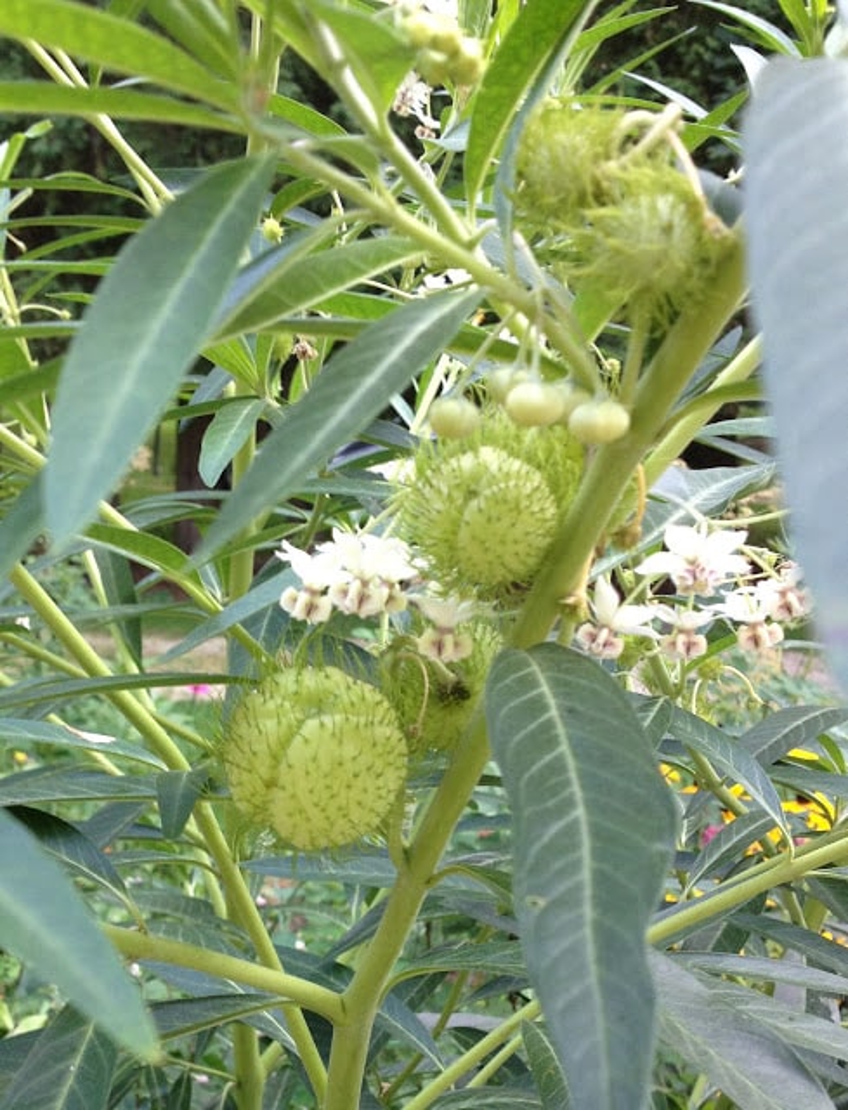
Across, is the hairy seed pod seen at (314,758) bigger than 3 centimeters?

Yes

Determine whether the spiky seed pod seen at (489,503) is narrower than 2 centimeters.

No

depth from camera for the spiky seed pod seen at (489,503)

52.5 centimeters

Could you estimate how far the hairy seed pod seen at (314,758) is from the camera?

55.4 centimeters

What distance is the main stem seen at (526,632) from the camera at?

53.4 centimeters

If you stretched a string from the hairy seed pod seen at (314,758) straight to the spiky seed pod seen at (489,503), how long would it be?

9.6 centimeters

